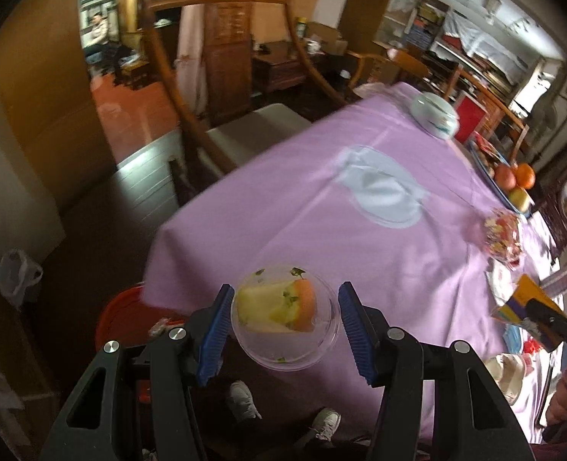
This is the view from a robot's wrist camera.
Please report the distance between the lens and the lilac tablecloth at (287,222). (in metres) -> The depth is 0.254 m.
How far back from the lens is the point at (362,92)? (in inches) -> Close to 49.8 in.
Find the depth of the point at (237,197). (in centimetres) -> Maybe 25.4 cm.
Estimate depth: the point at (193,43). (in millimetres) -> Close to 1164 mm.
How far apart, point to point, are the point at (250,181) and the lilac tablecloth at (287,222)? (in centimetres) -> Around 6.7 cm, point to point.
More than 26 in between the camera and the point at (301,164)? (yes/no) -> No.
